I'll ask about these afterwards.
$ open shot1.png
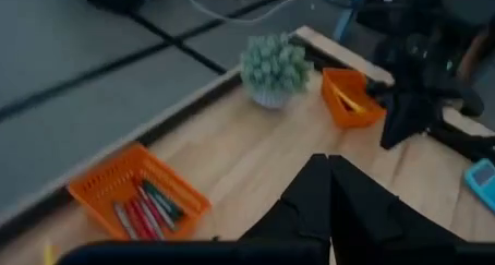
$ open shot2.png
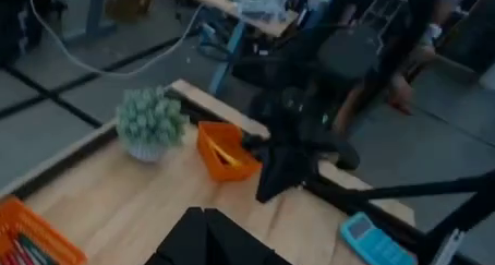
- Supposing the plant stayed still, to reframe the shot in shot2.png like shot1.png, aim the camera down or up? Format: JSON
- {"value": "down"}
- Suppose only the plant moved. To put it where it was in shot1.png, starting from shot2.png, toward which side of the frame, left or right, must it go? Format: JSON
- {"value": "right"}
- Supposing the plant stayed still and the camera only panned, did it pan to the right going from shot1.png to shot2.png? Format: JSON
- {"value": "yes"}
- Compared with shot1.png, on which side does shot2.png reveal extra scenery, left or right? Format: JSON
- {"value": "right"}
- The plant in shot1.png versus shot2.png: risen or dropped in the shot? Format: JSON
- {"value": "risen"}
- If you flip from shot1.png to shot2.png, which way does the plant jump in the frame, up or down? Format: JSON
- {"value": "down"}
